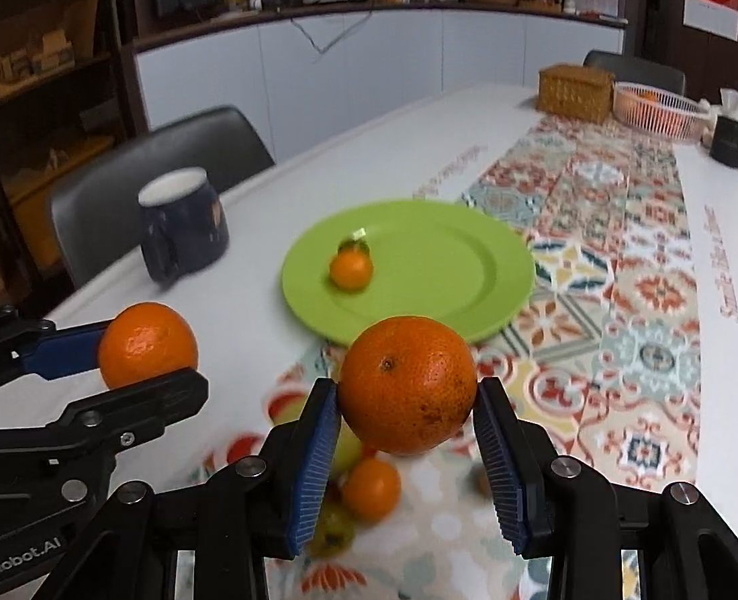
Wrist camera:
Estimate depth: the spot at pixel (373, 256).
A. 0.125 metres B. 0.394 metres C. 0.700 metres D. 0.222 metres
B. 0.394 metres
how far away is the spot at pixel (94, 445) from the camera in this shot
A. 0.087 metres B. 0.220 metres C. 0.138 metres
A. 0.087 metres
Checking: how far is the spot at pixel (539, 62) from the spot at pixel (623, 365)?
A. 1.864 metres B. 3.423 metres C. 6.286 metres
A. 1.864 metres
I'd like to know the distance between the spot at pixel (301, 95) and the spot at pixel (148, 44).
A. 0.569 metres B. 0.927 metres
A. 0.569 metres
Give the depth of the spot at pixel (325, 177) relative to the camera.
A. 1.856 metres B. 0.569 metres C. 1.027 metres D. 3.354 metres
B. 0.569 metres
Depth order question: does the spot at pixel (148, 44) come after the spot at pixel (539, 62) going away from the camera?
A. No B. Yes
A. No
